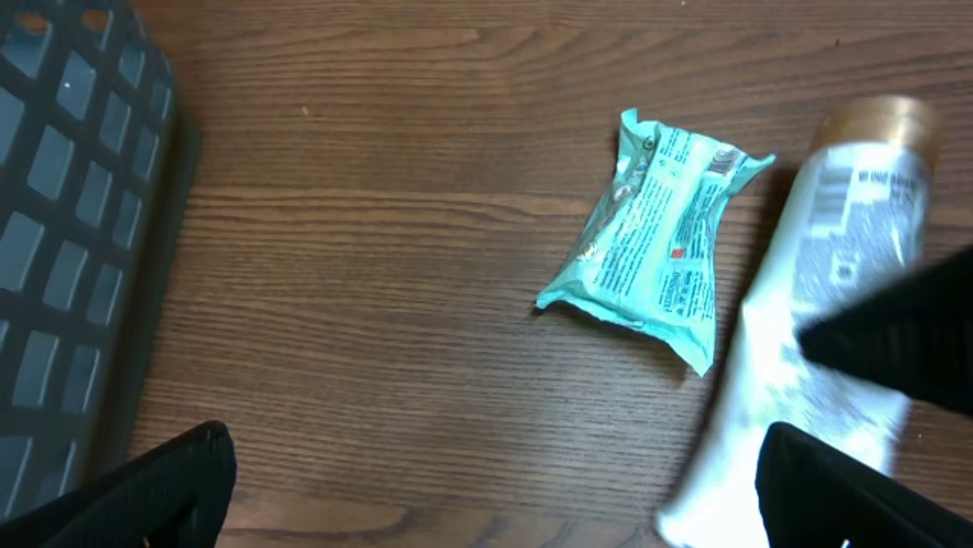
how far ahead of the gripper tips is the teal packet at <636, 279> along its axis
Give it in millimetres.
The fingertips would draw level with the teal packet at <636, 279> after a forward move of 127 mm.
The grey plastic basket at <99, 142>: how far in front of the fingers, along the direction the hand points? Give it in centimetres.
The along-axis distance from the fingertips to the grey plastic basket at <99, 142> works out to 13.6 cm.
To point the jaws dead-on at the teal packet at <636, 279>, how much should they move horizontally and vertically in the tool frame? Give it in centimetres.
In the gripper's frame, pointing the fingers straight at the teal packet at <636, 279> calls for a shift of 6.6 cm right and 2.6 cm down.
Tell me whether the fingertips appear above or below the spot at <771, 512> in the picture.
The fingertips appear above the spot at <771, 512> in the picture.
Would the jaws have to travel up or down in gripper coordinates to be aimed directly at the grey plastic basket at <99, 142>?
To aim directly at the grey plastic basket at <99, 142>, the end effector must shift, in its own frame, up.
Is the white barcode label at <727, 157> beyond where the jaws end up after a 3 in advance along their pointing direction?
yes
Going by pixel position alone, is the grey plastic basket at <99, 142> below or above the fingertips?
The grey plastic basket at <99, 142> appears above the fingertips in the picture.
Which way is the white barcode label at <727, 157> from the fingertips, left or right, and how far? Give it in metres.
For the fingers to line up with the white barcode label at <727, 157>, the hand should shift 0.117 m right.
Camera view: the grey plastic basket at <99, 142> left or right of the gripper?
For alignment with the grey plastic basket at <99, 142>, the direction of travel is left.
